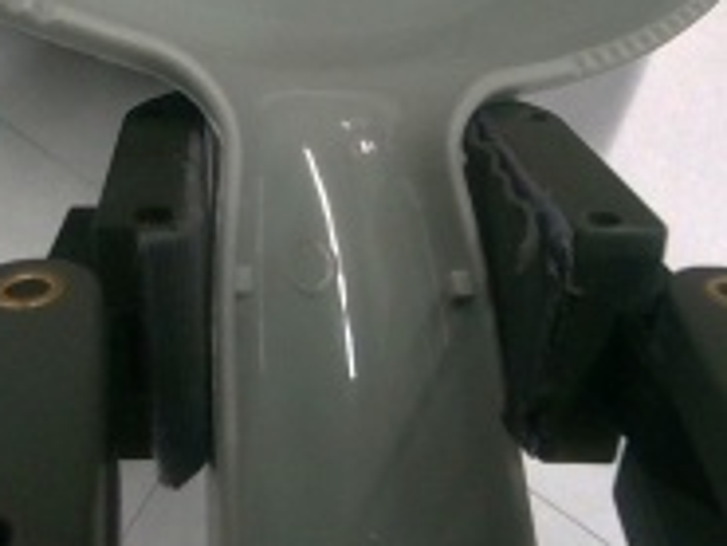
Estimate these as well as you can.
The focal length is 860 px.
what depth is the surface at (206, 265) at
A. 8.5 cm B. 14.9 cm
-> A
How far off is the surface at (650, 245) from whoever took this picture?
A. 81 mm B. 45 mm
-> A
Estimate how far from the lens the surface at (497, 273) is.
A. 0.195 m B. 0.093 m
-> B
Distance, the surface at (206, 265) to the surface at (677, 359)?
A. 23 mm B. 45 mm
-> B
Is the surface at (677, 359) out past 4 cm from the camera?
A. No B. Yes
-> B
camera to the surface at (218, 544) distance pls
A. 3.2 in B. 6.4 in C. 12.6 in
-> A
